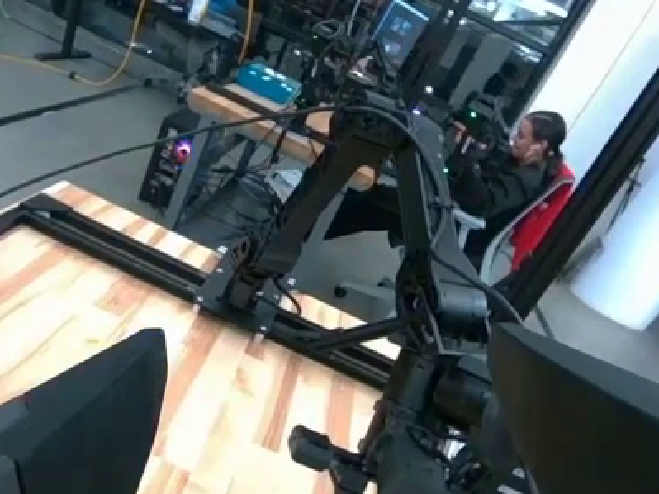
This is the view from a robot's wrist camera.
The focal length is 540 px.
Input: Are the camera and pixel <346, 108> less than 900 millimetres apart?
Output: yes
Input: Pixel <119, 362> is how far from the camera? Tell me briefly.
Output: Somewhere near 83 millimetres.
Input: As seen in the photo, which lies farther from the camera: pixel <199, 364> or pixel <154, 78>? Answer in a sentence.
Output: Pixel <154, 78> is further away.
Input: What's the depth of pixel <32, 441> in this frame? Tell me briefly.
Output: 58 millimetres or so.
